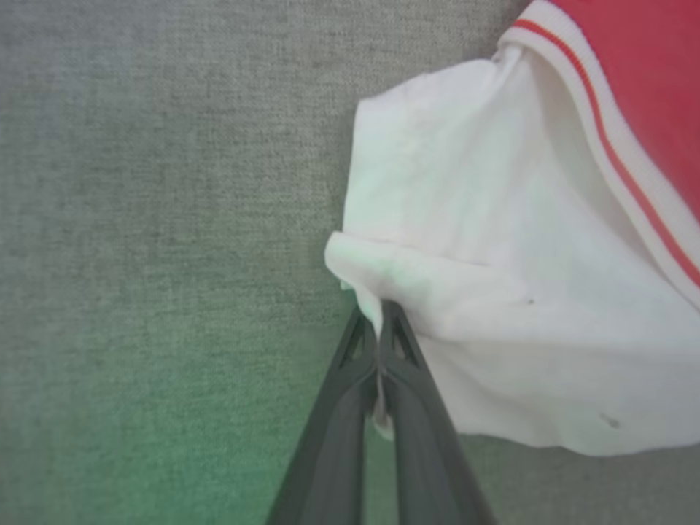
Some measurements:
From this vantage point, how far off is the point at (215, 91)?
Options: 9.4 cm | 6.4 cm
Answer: 9.4 cm
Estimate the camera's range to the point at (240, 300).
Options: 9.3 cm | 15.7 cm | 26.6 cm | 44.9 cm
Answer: 9.3 cm
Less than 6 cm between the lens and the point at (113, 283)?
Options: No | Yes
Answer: No
